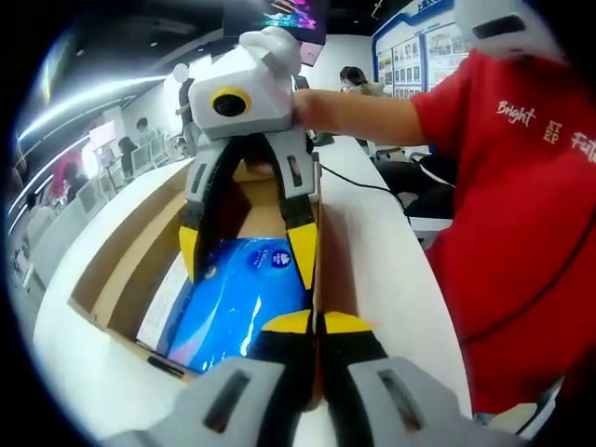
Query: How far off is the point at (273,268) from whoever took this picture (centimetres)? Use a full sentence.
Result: From where the picture was taken, the point at (273,268) is about 14.9 centimetres away.
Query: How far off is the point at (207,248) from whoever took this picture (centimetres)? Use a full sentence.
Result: From where the picture was taken, the point at (207,248) is about 15.6 centimetres away.
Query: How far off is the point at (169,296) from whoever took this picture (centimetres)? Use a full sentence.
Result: From where the picture was taken, the point at (169,296) is about 12.0 centimetres away.
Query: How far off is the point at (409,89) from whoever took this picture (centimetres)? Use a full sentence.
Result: From where the picture was taken, the point at (409,89) is about 205.8 centimetres away.
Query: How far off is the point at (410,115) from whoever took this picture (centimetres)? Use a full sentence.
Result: From where the picture was taken, the point at (410,115) is about 25.1 centimetres away.
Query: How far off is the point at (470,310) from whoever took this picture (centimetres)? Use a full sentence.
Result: From where the picture was taken, the point at (470,310) is about 13.7 centimetres away.
